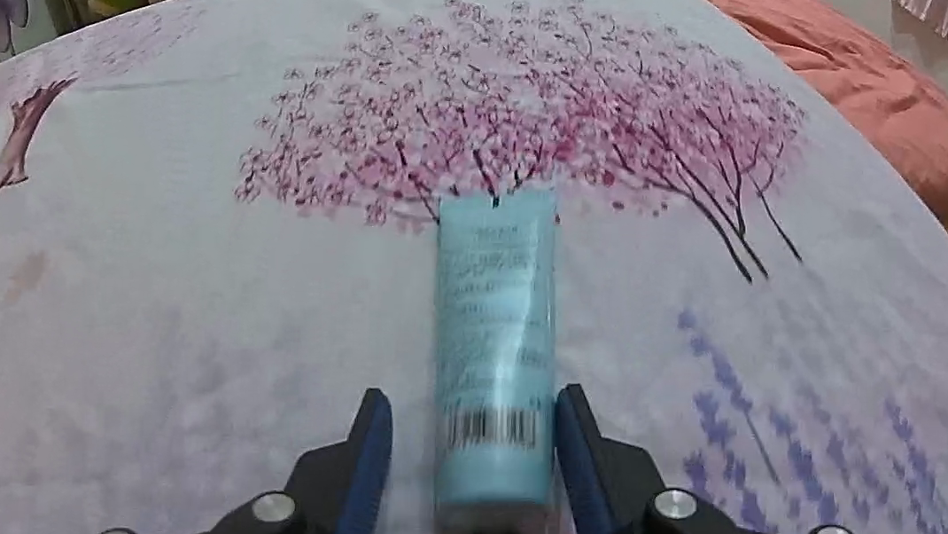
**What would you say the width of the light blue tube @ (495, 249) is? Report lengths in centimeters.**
Something like 2.7 cm.

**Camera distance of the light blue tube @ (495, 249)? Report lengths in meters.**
Roughly 0.148 m.

